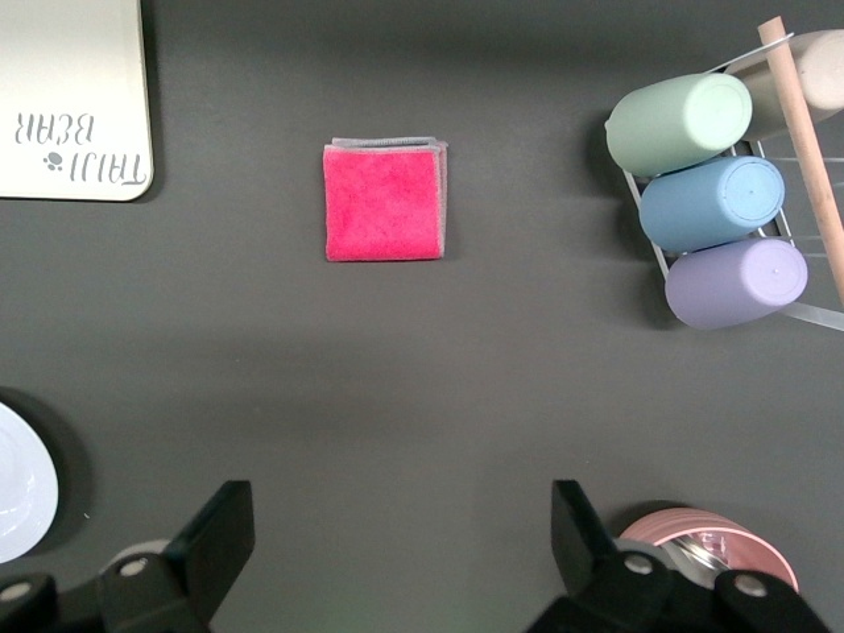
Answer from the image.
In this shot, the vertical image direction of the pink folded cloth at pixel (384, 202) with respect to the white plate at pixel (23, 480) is up.
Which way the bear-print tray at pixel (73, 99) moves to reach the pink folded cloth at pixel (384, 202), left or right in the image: right.
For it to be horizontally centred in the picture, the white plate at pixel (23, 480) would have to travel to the right.
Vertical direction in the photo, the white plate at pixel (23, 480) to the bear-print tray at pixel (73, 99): up.
